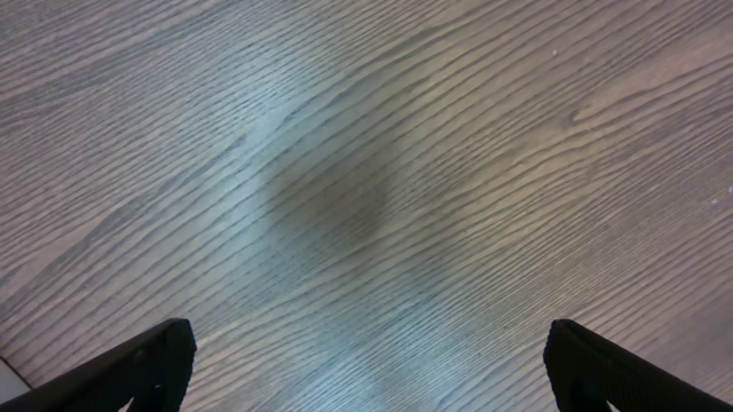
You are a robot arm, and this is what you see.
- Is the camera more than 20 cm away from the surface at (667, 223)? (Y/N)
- Y
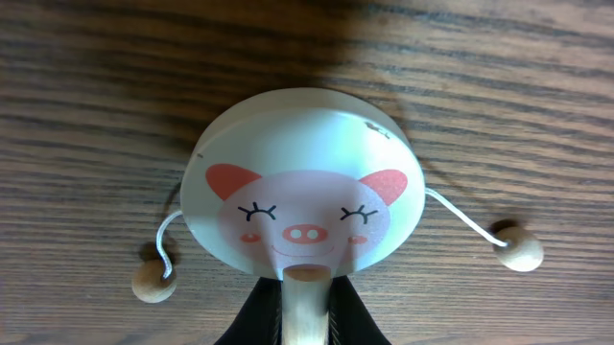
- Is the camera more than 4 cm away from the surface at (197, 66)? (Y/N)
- Y
